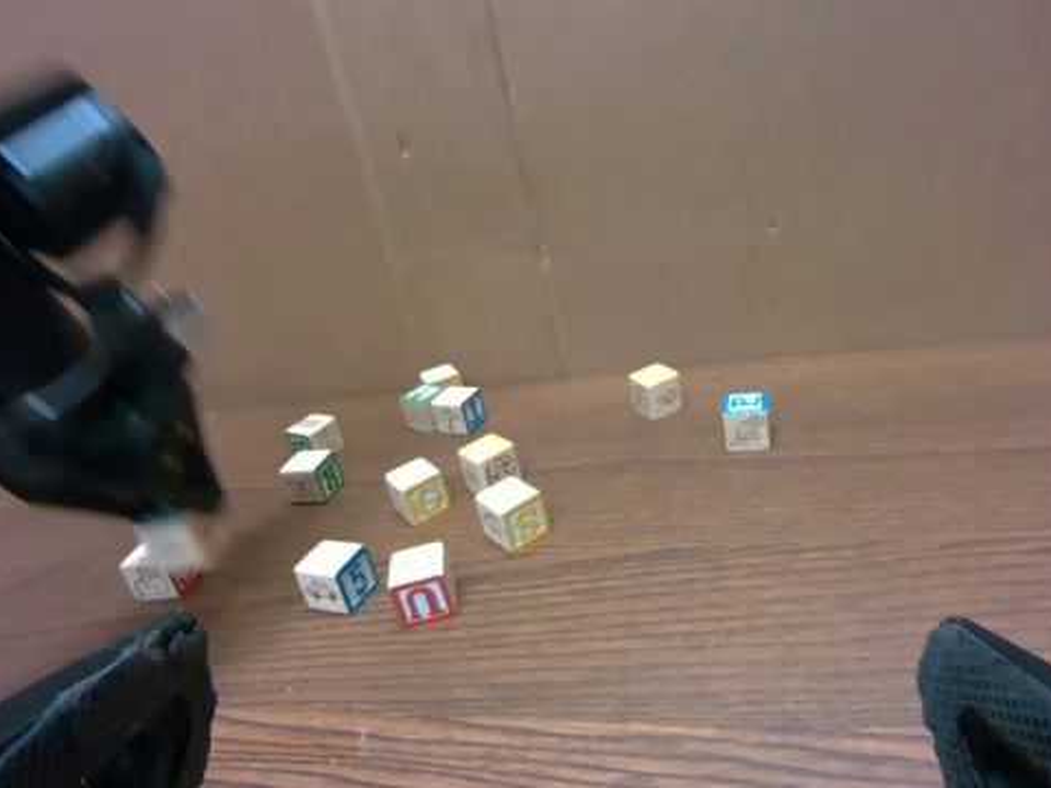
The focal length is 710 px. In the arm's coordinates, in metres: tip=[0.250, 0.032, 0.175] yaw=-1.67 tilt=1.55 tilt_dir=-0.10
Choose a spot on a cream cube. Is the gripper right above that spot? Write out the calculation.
Cream cube: pixel (421, 500)
Going straight down, the gripper lands: below the image
Error right in the image ≈ -0.143 m
Error up in the image ≈ 0.328 m
Image right, in the arm's axes = (cos(yaw), sin(yaw)) = (cos(-1.67), sin(-1.67)) = (-0.099, -0.995)
Image up, in the arm's axes = (-sin(yaw), cos(yaw)) = (0.995, -0.099)
Move = error right · image right + error up · image up = -0.143 · (-0.099, -0.995) + 0.328 · (0.995, -0.099) = (0.341, 0.110) m
Goal = tip + move = (0.250, 0.032) + (0.341, 0.110) = (0.591, 0.142) m
Distance to move = √(0.341² + 0.110²) = 0.358 m
Lined up (within 0.02 m)? 0.358 ≥ 0.02, so no
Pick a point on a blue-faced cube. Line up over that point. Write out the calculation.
Blue-faced cube: pixel (743, 403)
Going straight down, the gripper lands: below the image
Error right in the image ≈ 0.081 m
Error up in the image ≈ 0.362 m
Image right, in the arm's axes = (cos(yaw), sin(yaw)) = (cos(-1.67), sin(-1.67)) = (-0.099, -0.995)
Image up, in the arm's axes = (-sin(yaw), cos(yaw)) = (0.995, -0.099)
Move = error right · image right + error up · image up = 0.081 · (-0.099, -0.995) + 0.362 · (0.995, -0.099) = (0.352, -0.116) m
Goal = tip + move = (0.250, 0.032) + (0.352, -0.116) = (0.602, -0.084) m
Distance to move = √(0.352² + (-0.116)²) = 0.371 m
Lined up to begin with (within 0.02 m)? 0.371 ≥ 0.02, so no
